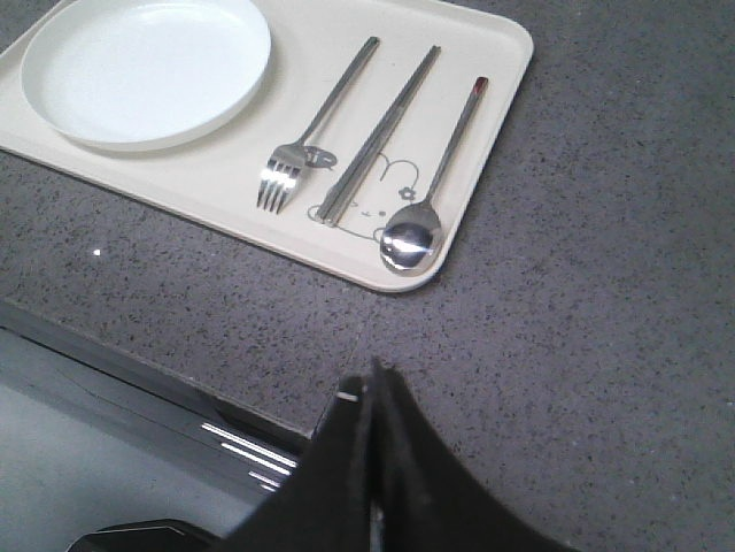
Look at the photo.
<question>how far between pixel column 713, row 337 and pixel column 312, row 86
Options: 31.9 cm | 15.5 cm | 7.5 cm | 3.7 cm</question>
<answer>31.9 cm</answer>
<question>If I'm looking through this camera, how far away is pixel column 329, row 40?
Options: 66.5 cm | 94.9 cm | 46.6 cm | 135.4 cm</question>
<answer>46.6 cm</answer>
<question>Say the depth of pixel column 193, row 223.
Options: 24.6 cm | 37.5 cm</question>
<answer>37.5 cm</answer>
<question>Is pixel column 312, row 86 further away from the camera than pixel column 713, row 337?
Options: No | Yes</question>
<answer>Yes</answer>
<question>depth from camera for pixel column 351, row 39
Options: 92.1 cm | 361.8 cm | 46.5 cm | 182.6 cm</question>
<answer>46.5 cm</answer>
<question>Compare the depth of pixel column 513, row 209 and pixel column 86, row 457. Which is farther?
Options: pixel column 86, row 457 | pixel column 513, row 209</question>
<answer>pixel column 86, row 457</answer>
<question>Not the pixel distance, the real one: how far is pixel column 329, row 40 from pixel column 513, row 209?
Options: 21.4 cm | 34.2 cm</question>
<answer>21.4 cm</answer>
